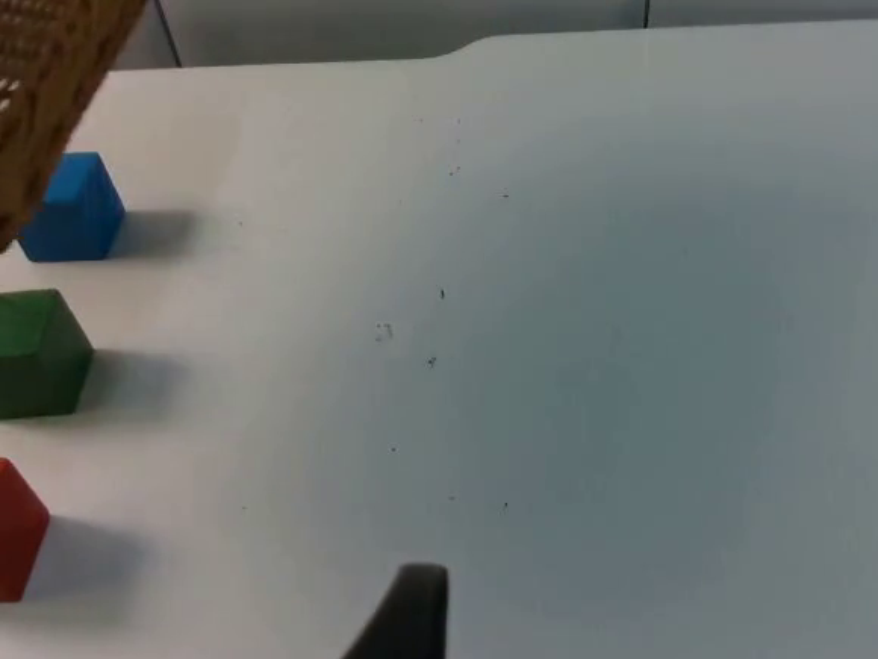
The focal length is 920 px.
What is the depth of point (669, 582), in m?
0.43
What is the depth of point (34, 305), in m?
0.50
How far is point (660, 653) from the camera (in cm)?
40.6
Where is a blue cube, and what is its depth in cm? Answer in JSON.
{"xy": [70, 209], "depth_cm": 57.0}
